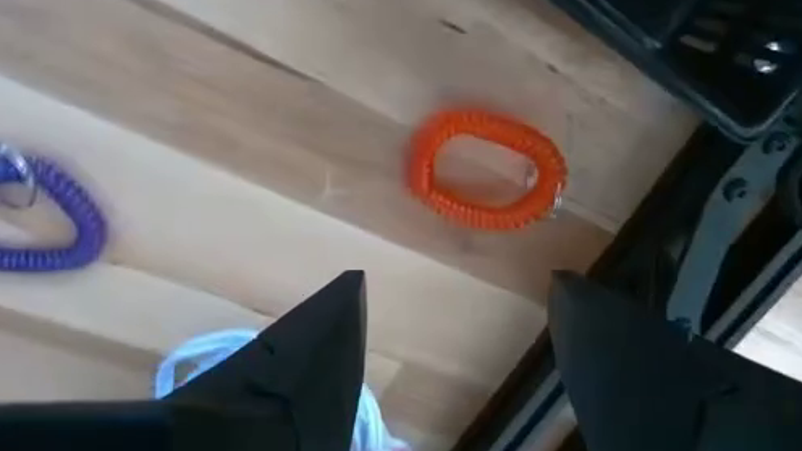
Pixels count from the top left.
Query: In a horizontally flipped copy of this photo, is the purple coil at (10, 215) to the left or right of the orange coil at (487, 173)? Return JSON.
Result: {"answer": "right"}
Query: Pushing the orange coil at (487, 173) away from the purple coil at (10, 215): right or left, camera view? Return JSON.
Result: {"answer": "right"}
